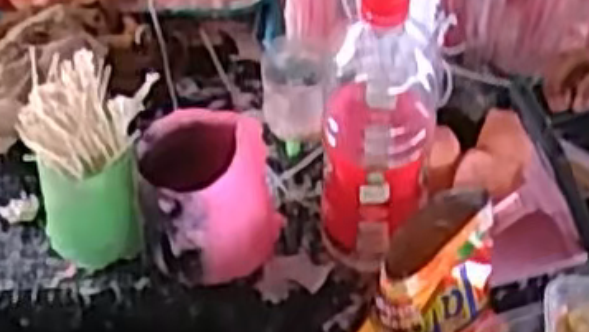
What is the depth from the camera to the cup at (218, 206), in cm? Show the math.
Edge pixels: (207, 108), (207, 284)
True size across the line of sight ≈ 12.9 cm
Size in pixels = 284 − 108 = 176 px
Focal length ≈ 1040 px
Depth = focal length × true size ÷ size in pixels = 1040 × 12.9 ÷ 176 = 76.2 cm
